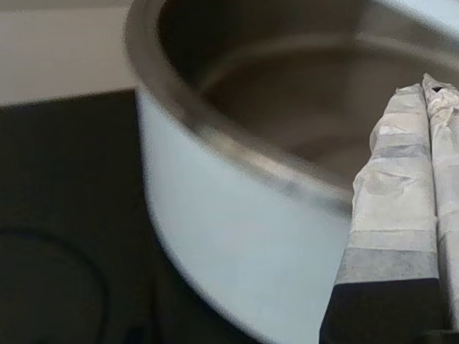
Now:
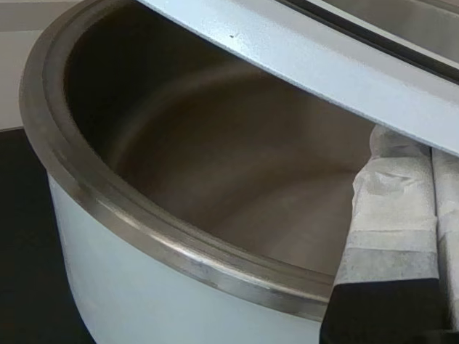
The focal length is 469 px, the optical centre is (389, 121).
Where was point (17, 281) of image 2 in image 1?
[116, 216]
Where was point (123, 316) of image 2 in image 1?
[224, 235]
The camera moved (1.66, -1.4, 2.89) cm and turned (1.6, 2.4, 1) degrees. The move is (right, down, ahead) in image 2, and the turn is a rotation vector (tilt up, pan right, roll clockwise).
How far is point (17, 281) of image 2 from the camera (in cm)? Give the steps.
Match in image 1: (116, 216)
Lens distortion: too large to triangulate
Depth by eye ≈ 22.0 cm
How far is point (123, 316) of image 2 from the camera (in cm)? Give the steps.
Match in image 1: (224, 235)
Lens distortion: small
Without the rotation = (224, 235) rotated by (-1.6, -2.4, -1) degrees = (202, 254)
Parallax in x = 202 − 123 = 79 px
Pixels from centre = 202 − 389 = -187 px
Depth = (focal length × move right − pixels from centre × move ahead) / parallax = (469 × 1.66 − (-187) × 2.89) / 79 = (778.54 − (-540.43)) / 79 = 1318.97 / 79 = 16.7 cm
